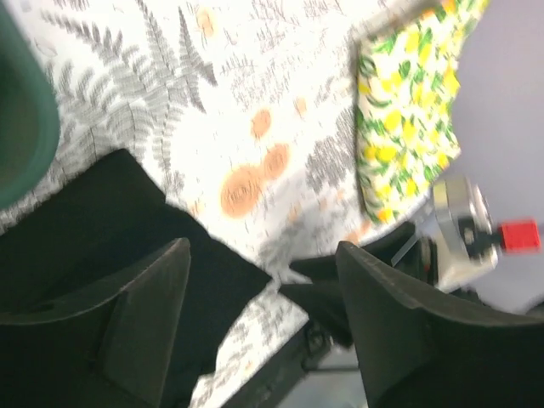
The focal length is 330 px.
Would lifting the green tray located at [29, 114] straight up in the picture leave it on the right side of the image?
No.
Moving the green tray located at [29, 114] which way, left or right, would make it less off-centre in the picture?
Right.
